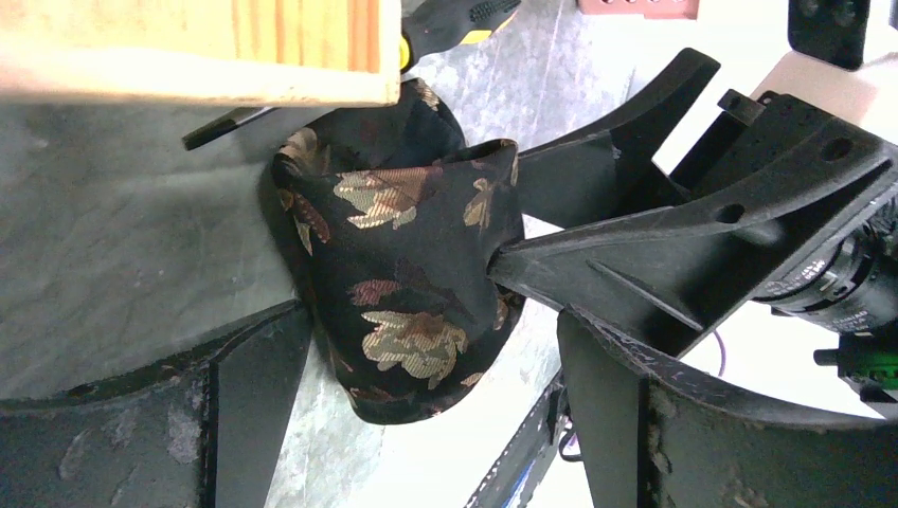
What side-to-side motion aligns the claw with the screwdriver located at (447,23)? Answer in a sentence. My estimate is 0.2 inches right.
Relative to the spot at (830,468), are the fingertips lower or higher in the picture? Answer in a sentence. In the picture, the fingertips appear higher than the spot at (830,468).
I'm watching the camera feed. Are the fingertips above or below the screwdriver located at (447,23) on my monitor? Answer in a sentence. The fingertips appear below the screwdriver located at (447,23) in the picture.
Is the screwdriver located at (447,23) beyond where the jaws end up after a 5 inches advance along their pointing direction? no
